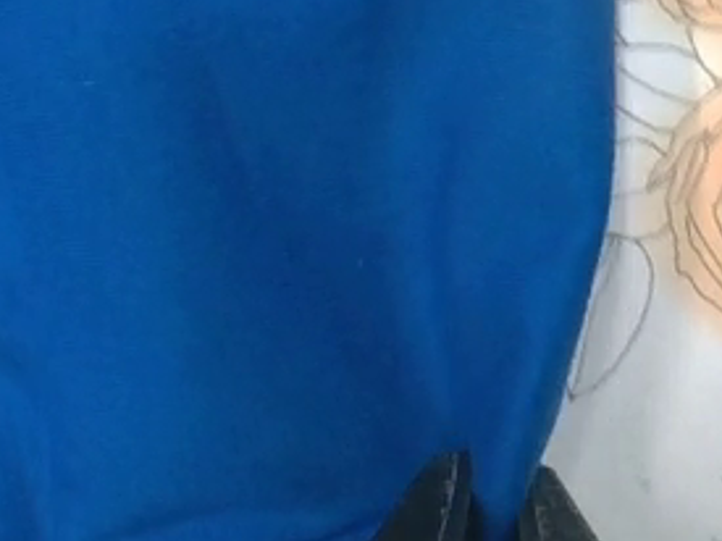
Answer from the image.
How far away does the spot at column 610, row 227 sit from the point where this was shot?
It's 6.1 inches away.
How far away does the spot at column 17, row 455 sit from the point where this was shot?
It's 6.2 inches away.
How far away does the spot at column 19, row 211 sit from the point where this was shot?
It's 6.1 inches away.
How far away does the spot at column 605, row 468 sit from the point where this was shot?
It's 6.1 inches away.
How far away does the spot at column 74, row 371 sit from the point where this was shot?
It's 6.0 inches away.
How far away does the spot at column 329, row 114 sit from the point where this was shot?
It's 6.0 inches away.
